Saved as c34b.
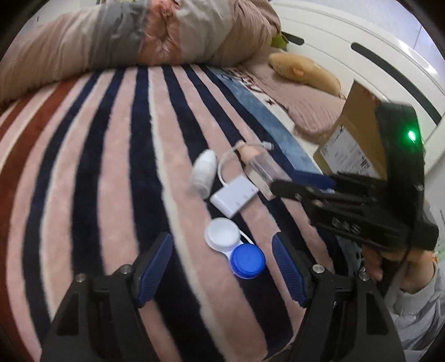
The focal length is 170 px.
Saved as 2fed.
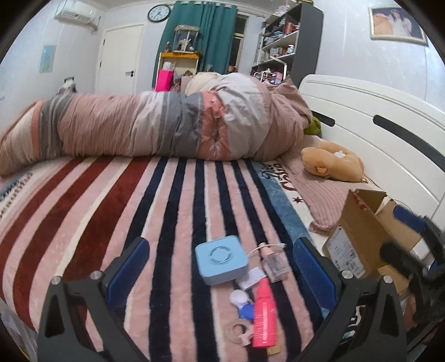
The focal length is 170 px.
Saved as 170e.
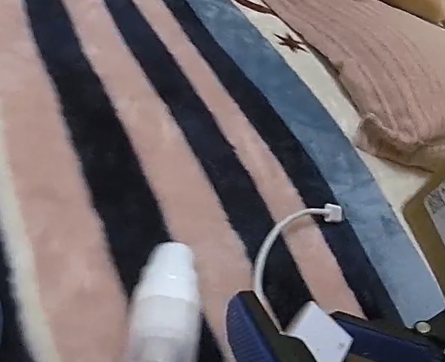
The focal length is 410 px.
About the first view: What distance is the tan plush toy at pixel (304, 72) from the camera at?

about 38.4 centimetres

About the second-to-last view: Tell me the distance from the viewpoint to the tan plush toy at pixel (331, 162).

about 50.6 centimetres

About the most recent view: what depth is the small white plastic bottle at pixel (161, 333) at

about 12.8 centimetres

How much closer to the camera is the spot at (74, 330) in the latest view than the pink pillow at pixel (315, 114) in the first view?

20.1 centimetres

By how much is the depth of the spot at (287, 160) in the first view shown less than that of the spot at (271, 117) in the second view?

30.2 centimetres

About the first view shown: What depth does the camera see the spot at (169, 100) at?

about 28.4 centimetres

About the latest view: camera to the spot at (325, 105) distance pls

about 34.5 centimetres

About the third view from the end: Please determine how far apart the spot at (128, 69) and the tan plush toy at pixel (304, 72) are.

about 50.4 centimetres

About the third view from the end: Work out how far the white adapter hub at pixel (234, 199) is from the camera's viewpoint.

about 17.2 centimetres

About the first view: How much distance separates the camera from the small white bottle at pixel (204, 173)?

about 17.6 centimetres

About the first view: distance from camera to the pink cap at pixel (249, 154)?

about 21.8 centimetres

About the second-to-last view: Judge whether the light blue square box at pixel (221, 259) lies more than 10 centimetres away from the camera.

yes

